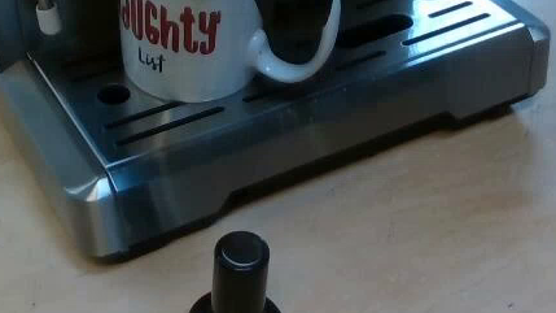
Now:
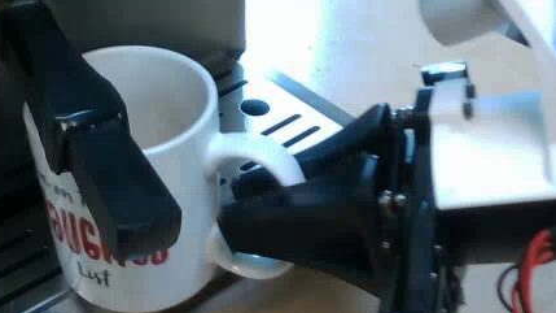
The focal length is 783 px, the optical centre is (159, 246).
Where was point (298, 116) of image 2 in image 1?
[469, 3]
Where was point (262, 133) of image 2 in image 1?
[429, 15]
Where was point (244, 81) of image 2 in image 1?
out of view
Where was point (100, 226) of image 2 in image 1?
[261, 5]
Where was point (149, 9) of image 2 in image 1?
out of view
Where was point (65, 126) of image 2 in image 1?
out of view
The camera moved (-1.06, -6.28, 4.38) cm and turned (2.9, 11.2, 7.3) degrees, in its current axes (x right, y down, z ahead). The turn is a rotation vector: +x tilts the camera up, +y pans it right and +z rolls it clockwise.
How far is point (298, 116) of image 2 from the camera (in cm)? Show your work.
Match in image 1: (469, 3)
Lens distortion: small
Corrected for the turn = (469, 3) rotated by (-2.9, -11.2, -7.3) degrees = (272, 32)
Shift in y = 32 - 116 = -84 px
Pixels from centre = 32 - 246 = -214 px
Depth = (focal length * move down - pixels from centre * move ahead) / shift = (783 * (-6.28) - (-214) * 4.38) / (-84) = (-4917.24 - (-937.32)) / (-84) = -3979.92 / (-84) = 47.4 cm
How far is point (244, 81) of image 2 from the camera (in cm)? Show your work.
Match in image 1: out of view, so can't triangulate
Estimated depth ≈ 51.0 cm
